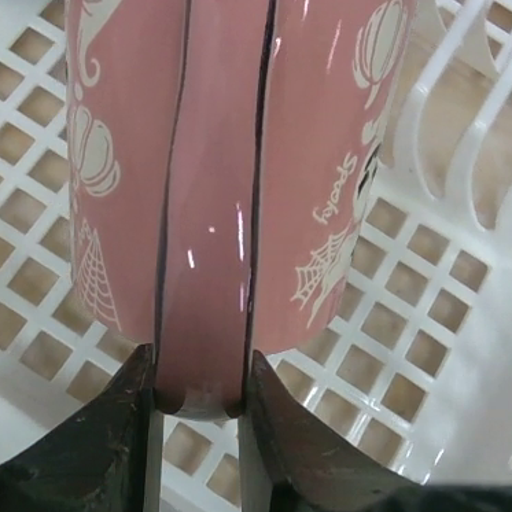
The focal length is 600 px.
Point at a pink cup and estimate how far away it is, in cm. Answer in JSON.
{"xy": [235, 54], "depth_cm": 10.5}
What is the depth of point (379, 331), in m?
0.228
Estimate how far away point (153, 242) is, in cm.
12.1
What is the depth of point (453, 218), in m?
0.243
